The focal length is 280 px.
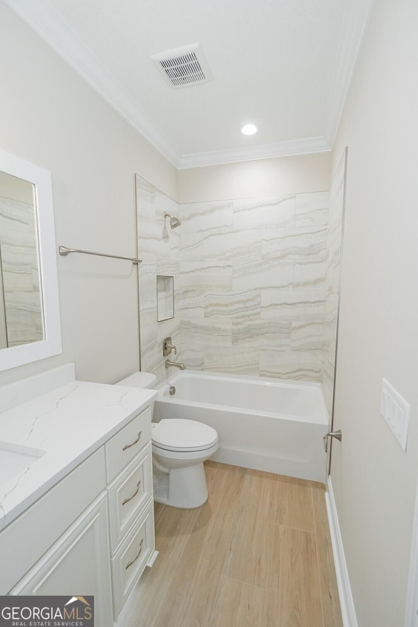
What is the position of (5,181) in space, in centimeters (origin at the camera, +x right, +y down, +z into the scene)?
(-82, -53, 112)

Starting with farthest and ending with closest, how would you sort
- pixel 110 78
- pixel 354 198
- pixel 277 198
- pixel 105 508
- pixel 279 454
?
pixel 277 198 > pixel 279 454 > pixel 110 78 > pixel 354 198 > pixel 105 508

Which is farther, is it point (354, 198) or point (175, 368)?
point (175, 368)

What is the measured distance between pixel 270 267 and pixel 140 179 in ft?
4.46

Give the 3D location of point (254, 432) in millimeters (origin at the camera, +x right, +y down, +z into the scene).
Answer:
(340, 887, 2072)

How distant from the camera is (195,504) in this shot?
175 cm

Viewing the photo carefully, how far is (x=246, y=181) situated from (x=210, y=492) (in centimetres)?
260

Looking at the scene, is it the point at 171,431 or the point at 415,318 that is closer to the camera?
the point at 415,318

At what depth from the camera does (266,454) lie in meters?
2.07

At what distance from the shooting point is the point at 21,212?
119 cm

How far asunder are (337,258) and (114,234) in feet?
4.85

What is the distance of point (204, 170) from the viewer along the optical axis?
8.96 feet

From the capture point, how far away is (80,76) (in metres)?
1.49

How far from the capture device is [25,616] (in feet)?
2.28

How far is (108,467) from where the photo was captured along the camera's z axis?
3.27 feet

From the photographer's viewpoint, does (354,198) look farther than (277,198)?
No

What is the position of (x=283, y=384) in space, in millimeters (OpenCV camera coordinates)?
(718, 686, 2682)

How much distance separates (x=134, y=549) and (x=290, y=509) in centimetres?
101

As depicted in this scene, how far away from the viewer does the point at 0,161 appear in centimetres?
109

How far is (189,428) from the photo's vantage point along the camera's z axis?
1854mm

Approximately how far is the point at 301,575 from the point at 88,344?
1607 mm

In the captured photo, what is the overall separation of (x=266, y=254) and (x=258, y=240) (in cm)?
16

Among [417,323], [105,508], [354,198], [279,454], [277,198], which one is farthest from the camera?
[277,198]
